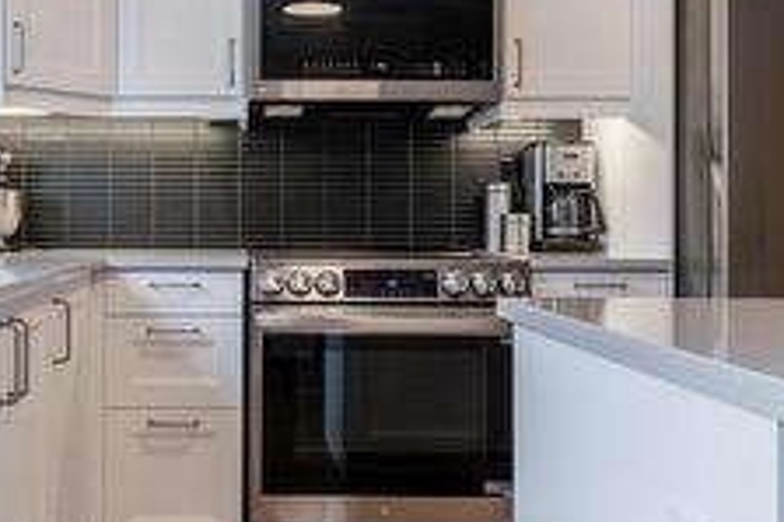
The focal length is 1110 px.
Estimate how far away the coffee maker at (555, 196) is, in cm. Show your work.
Edges: (561, 142), (561, 252)
Physical size ≈ 33.9 cm
Apparent size = 252 - 142 = 110 px
Depth = focal length × physical size / apparent size = 1110 × 33.9 / 110 = 342.1 cm
